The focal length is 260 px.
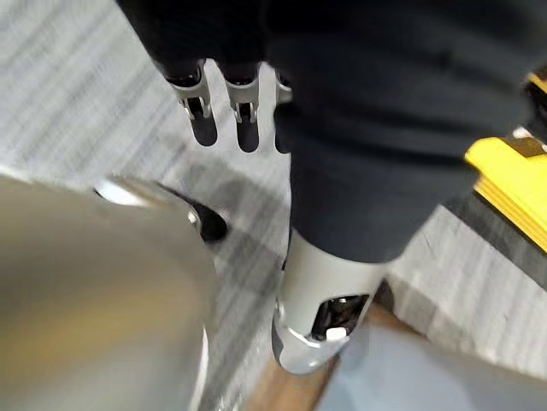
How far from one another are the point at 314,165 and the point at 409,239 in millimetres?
39

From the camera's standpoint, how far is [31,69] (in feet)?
1.618

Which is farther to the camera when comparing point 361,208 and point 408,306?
point 408,306

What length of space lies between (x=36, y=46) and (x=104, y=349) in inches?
26.71

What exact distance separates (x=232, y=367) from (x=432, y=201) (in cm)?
57.2

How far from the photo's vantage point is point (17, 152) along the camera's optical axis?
0.477 m

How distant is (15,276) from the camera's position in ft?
0.295

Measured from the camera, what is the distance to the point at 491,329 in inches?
26.78

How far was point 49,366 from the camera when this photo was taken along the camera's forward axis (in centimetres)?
8.9

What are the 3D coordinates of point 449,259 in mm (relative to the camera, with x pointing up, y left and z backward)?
(-120, -437, -664)

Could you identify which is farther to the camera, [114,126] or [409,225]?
[114,126]

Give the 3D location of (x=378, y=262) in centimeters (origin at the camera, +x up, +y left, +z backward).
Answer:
(-1.6, -3.2, -8.4)

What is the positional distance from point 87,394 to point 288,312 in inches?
3.25

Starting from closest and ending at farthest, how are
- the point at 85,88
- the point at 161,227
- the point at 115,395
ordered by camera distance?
the point at 115,395
the point at 161,227
the point at 85,88

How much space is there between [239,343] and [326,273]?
1.694 ft

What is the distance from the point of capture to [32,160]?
0.482 metres

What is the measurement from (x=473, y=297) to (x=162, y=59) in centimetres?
84.6

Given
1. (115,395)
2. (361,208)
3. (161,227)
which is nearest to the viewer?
(361,208)

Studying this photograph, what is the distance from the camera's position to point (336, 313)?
0.102 meters

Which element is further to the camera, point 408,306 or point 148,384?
point 408,306

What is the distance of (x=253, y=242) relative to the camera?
554 millimetres

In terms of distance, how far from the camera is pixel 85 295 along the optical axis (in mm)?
108

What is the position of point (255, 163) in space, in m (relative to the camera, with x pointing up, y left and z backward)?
(0.107, 0.053, -0.569)
